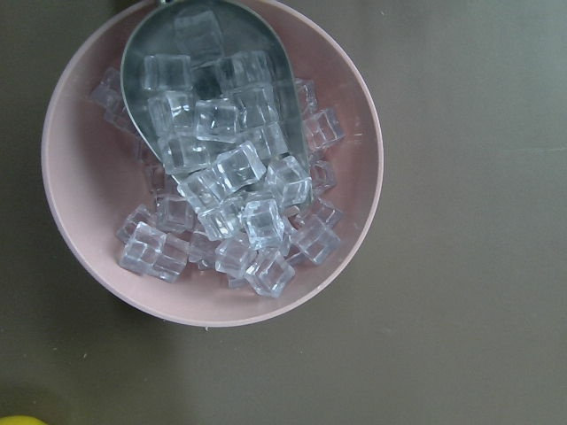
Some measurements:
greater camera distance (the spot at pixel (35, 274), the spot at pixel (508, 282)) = spot at pixel (508, 282)
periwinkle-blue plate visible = No
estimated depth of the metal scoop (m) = 0.236
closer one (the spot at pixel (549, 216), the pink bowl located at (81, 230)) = pink bowl located at (81, 230)
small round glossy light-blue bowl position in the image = Not in view
